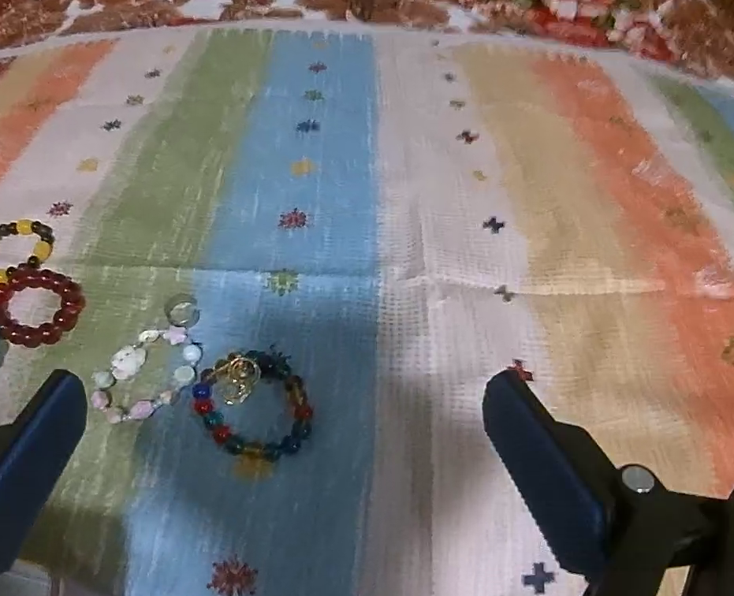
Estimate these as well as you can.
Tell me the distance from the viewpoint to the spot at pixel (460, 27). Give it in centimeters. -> 59.2 centimeters
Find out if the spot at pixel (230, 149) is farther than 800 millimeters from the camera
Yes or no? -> No
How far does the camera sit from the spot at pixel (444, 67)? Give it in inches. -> 19.7 inches
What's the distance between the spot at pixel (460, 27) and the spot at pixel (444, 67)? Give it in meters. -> 0.154 meters
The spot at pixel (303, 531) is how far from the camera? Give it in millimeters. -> 206 millimeters
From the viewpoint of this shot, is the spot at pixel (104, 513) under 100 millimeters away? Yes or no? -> No
